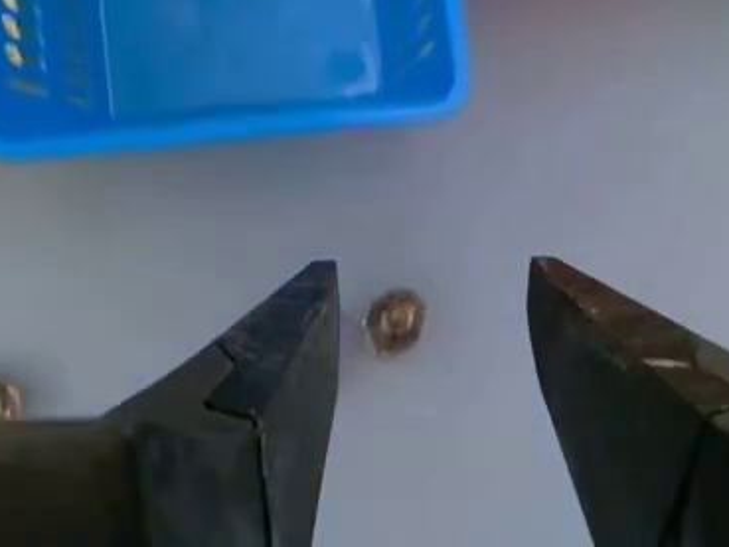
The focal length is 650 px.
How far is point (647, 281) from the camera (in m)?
0.210
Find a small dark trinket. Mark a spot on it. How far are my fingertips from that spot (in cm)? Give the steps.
Where the fingertips would meet: at (431, 301), depth: about 10.9 cm
Small dark trinket: at (394, 320), depth: about 19.3 cm
Ahead = object depth - fingertip depth = 19.3 - 10.9 = 8.4 cm
Right of the fingertips: about -0.3 cm
Down from the fingertips: about 2.0 cm
Total distance = sqrt(ahead^2 + right^2 + down^2) = sqrt(8.4^2 + (-0.3)^2 + 2.0^2) = 8.6 cm
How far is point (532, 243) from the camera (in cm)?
20.7
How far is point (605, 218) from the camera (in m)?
0.210
